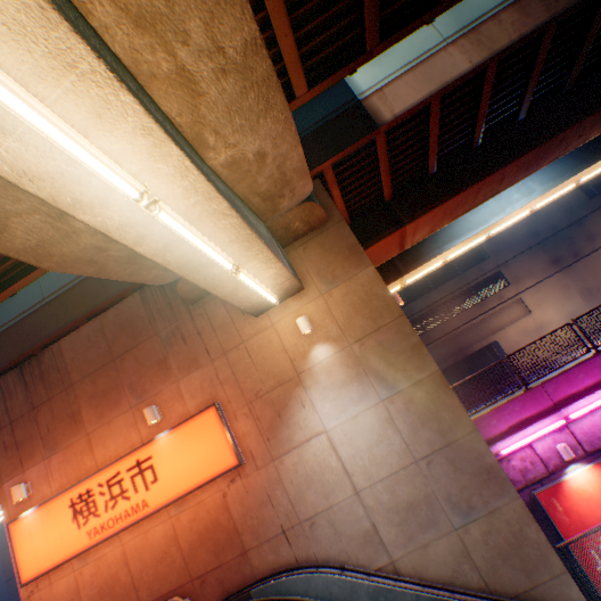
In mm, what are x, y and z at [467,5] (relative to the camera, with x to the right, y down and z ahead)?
(4678, -8195, 10457)

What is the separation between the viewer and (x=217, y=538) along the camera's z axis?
8.49 meters

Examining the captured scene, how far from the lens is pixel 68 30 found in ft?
9.88

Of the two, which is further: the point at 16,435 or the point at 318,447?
the point at 16,435

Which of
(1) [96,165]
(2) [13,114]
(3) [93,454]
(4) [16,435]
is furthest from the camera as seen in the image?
(4) [16,435]

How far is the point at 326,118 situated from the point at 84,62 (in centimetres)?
859

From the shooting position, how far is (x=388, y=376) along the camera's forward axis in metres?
8.41

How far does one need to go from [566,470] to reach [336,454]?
25.1 ft

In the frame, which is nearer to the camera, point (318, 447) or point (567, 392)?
point (318, 447)

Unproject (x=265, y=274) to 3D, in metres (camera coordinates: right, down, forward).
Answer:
(-0.72, -0.52, 7.87)

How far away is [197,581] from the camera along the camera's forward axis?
8.37 meters

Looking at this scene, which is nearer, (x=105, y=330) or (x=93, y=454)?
(x=93, y=454)

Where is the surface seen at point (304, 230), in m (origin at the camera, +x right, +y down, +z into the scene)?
(0.13, -1.82, 9.76)

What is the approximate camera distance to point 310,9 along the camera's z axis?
7.06 m

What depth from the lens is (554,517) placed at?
1002cm

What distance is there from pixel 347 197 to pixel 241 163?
7250mm

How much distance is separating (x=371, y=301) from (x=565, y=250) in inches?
1215

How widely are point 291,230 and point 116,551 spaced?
930cm

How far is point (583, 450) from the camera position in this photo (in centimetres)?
1035

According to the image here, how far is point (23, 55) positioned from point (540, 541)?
34.0 ft

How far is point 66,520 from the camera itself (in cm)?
944

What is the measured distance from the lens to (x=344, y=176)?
11.9 meters

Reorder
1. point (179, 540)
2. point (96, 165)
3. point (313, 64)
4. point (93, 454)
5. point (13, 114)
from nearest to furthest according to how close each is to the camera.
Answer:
point (13, 114), point (96, 165), point (313, 64), point (179, 540), point (93, 454)
